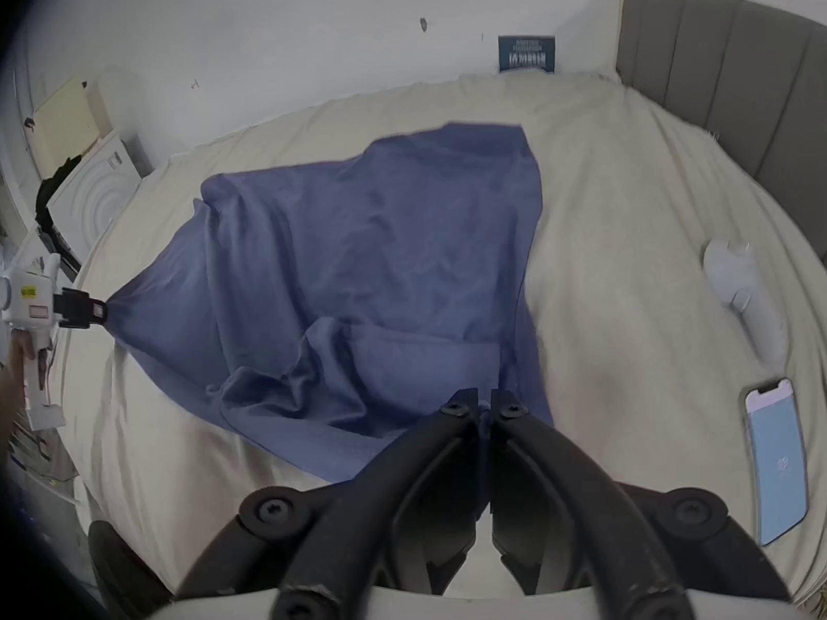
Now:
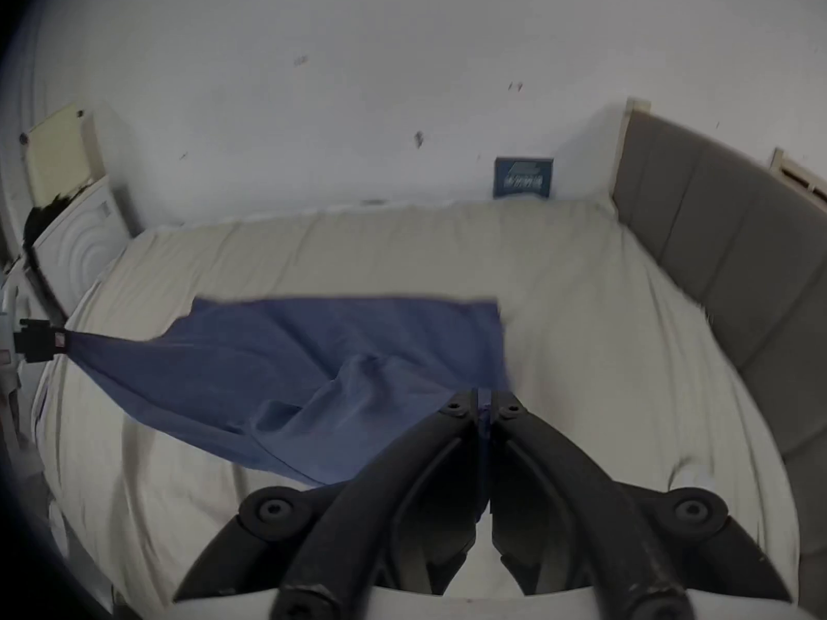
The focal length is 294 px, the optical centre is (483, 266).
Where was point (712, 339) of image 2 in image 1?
[720, 148]
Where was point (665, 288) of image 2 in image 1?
[669, 117]
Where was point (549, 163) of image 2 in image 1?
[551, 40]
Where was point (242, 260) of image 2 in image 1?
[256, 144]
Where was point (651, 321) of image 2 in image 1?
[657, 134]
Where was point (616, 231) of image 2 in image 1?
[619, 88]
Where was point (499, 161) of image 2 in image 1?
[502, 39]
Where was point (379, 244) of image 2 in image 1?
[388, 104]
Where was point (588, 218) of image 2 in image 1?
[592, 81]
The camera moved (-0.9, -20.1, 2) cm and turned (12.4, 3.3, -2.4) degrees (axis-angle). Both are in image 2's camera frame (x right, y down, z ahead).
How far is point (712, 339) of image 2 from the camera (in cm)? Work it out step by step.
Match in image 1: (720, 148)
Lens distortion: too large to triangulate
Depth by eye ≈ 35.7 cm
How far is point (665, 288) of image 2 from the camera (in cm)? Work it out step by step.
Match in image 1: (669, 117)
Lens distortion: too large to triangulate
Depth by eye ≈ 47.6 cm
